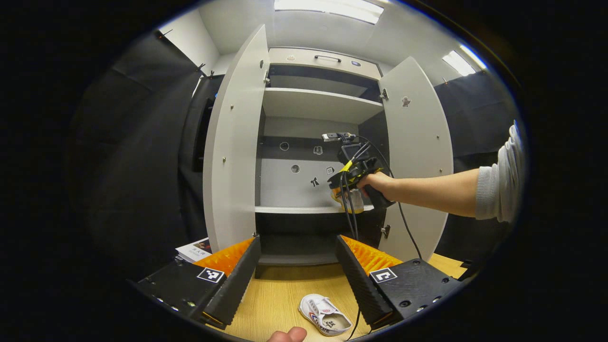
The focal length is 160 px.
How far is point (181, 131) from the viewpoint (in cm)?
69.6

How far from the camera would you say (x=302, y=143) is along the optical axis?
66.7 cm

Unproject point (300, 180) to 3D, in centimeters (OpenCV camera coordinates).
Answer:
(-1.3, 4.2, 67.1)

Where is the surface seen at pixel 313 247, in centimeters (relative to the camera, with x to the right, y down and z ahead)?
(3.9, 31.9, 50.2)

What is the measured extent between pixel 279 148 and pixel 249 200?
1.187 ft

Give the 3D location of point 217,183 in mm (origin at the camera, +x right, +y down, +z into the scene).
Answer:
(-116, 17, 182)

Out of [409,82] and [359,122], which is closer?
[409,82]

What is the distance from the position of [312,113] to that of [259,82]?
30.8cm

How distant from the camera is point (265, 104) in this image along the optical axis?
529mm

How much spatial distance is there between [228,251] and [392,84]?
0.66 meters

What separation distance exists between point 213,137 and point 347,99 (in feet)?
1.56

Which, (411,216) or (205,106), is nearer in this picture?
(205,106)

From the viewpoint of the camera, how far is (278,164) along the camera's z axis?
0.66m

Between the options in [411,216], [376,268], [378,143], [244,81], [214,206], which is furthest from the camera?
[378,143]

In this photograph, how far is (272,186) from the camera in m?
0.66

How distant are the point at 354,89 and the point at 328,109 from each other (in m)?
0.21

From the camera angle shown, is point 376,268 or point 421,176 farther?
point 421,176

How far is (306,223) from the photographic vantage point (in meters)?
0.65

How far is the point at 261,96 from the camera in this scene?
401 millimetres

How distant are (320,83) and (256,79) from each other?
14.89 inches

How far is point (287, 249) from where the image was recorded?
480mm

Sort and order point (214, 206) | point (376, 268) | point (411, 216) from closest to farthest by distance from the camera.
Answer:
point (376, 268), point (214, 206), point (411, 216)

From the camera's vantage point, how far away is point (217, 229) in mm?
167
